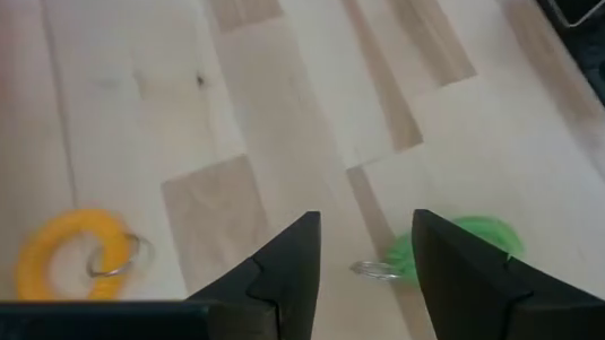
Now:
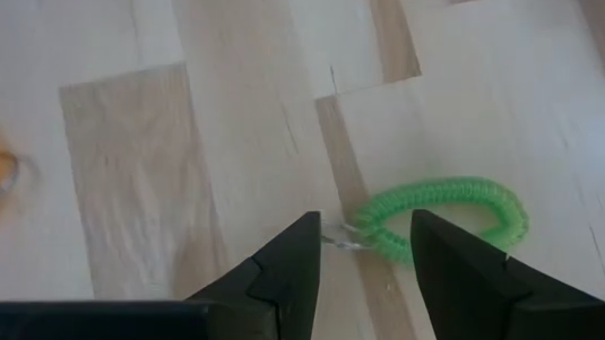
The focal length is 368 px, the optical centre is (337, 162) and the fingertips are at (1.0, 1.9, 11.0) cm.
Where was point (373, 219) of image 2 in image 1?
[401, 256]
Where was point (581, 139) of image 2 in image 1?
[558, 179]
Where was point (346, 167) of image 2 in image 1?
[375, 218]
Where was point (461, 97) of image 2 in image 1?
[458, 155]
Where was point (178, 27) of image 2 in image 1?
[240, 129]
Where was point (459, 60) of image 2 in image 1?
[452, 128]
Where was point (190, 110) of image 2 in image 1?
[254, 188]
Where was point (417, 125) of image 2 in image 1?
[426, 181]
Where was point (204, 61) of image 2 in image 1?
[261, 152]
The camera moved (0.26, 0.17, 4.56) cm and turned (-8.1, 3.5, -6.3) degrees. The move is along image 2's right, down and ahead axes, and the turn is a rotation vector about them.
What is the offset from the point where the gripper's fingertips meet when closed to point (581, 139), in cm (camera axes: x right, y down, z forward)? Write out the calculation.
Same point in image 1: (558, 179)
Lens distortion: small
Without the rotation = (558, 179) rotated by (8.1, -3.5, 6.3) degrees = (528, 149)
Disparity in x = 528 - 581 = -53 px
Pixels from centre = 528 - 337 = 191 px
Depth = (focal length × move right - pixels from centre × move ahead) / disparity = (368 × 0.26 - 191 × 4.56) / (-53) = (95.68 - 870.96) / (-53) = -775.28 / (-53) = 14.6 cm
Right of the camera = (x - centre x) × depth / focal length = (581 - 337) × 14.6 / 368 = 9.7 cm
Down from the camera = (y - centre y) × depth / focal length = (139 - 162) × 14.6 / 368 = -0.9 cm
Offset = (right, down, depth) - fingertips = (9.7, -0.9, 14.6) - (1.0, 1.9, 11.0) = (8.7, -2.8, 3.6) cm
Between the fingers? no
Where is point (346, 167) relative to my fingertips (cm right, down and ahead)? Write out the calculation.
Same point in image 1: (375, 218)
Lens distortion: small
Without the rotation = (375, 218) rotated by (8.1, -3.5, 6.3) degrees = (349, 168)
Disparity in x = 349 - 346 = 3 px, too small to triangulate
Depth by eye ≈ 13.8 cm
Right of the camera = (x - centre x) × depth / focal length = (346 - 337) × 13.8 / 368 = 0.3 cm
Down from the camera = (y - centre y) × depth / focal length = (167 - 162) × 13.8 / 368 = 0.2 cm
Offset = (right, down, depth) - fingertips = (0.3, 0.2, 13.8) - (1.0, 1.9, 11.0) = (-0.7, -1.7, 2.8) cm
Between the fingers? no
